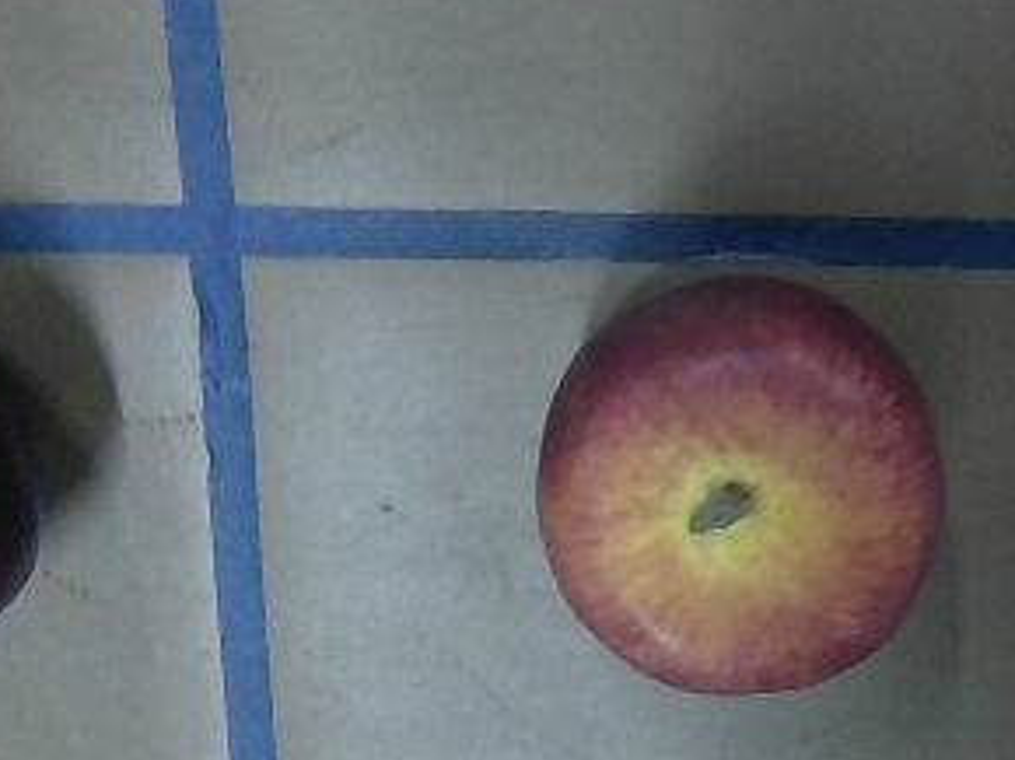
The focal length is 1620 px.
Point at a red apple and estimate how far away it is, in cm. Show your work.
Pixel: (743, 457)
Edge pixels: (742, 278), (742, 691)
Size in pixels = 691 − 278 = 413 px
True size ≈ 7.3 cm
Distance = focal length × true size / size in pixels = 1620 × 7.3 / 413 = 28.6 cm
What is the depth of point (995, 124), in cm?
31.7
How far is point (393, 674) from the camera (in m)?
0.350
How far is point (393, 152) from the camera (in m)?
0.317
